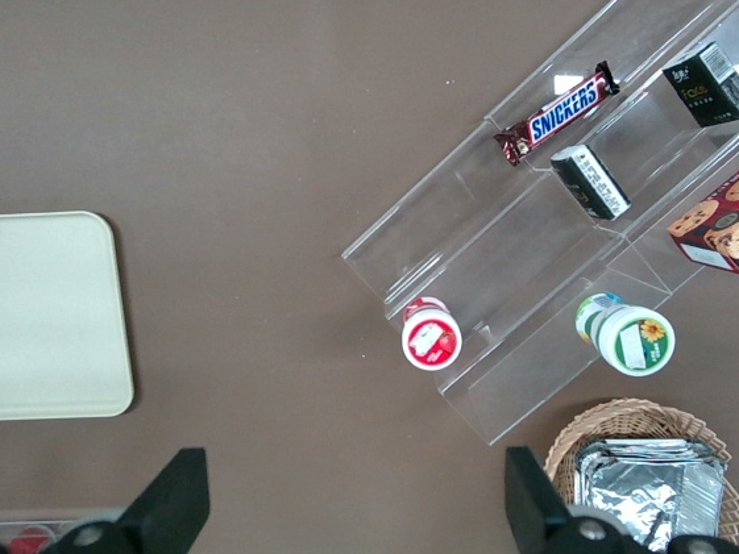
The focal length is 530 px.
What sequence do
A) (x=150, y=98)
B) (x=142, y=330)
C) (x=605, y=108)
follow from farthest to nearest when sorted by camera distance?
1. (x=142, y=330)
2. (x=150, y=98)
3. (x=605, y=108)

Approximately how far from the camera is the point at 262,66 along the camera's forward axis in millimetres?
595

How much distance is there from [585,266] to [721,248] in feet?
0.67

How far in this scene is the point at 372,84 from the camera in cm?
59.2

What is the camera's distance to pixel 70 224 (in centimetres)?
64.1

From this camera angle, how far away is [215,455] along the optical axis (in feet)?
2.23

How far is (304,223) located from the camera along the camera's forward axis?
0.62m

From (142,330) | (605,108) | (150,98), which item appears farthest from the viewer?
(142,330)

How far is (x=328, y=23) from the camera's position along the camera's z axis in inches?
22.95

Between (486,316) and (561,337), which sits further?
(486,316)

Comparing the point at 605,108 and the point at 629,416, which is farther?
the point at 629,416

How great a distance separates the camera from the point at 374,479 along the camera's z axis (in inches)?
26.57

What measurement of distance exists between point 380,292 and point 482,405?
0.591ft

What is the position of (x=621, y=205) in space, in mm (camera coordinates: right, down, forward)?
(210, -60, 429)

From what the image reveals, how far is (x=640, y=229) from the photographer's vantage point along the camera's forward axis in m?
0.50

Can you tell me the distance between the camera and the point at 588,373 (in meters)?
0.64

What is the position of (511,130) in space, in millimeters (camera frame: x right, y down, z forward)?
(142, -146, 515)

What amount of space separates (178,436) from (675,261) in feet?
2.03

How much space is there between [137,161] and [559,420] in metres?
0.60

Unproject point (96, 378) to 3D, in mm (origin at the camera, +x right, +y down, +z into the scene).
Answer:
(-341, 127, 675)

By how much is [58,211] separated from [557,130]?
22.52 inches

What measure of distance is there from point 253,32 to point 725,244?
20.08 inches
